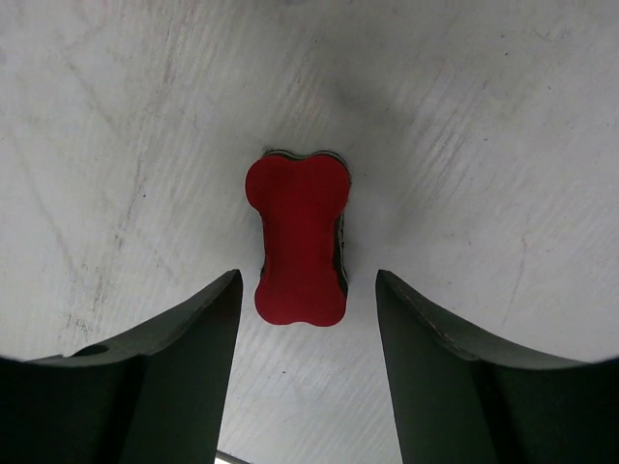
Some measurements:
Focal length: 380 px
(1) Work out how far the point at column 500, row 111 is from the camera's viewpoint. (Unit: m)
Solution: 0.139
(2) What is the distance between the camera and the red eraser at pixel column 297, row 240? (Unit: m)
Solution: 0.145
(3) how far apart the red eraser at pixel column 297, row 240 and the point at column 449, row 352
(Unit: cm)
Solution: 7.9
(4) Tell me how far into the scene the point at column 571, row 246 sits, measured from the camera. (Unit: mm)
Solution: 157
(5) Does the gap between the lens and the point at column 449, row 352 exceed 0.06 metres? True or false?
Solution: True.
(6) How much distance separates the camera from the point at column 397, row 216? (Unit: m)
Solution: 0.158
